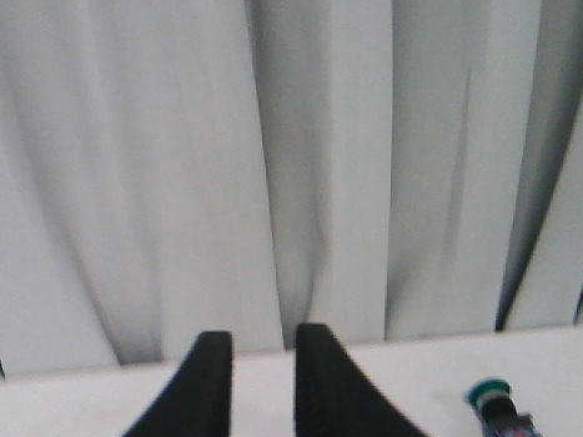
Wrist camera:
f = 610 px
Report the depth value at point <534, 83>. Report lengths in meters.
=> 0.520 m
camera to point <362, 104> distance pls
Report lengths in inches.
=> 18.8 in
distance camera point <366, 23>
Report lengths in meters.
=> 0.443 m
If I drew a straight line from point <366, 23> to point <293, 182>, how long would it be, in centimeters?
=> 15.9 cm
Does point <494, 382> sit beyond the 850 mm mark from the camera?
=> No
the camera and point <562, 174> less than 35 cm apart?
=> No
